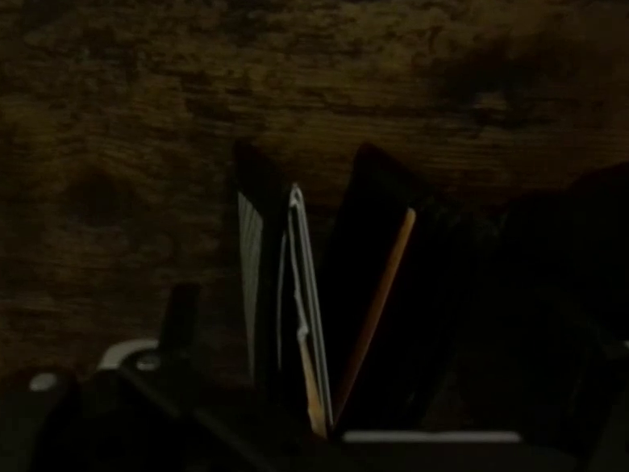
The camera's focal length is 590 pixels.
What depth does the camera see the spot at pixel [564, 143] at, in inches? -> 9.2
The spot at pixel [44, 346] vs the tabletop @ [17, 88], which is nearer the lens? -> tabletop @ [17, 88]
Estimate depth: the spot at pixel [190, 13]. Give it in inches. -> 8.9
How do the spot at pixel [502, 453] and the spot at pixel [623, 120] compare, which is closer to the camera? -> spot at pixel [502, 453]
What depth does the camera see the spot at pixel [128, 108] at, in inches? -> 9.3
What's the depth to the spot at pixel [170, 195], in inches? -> 9.7
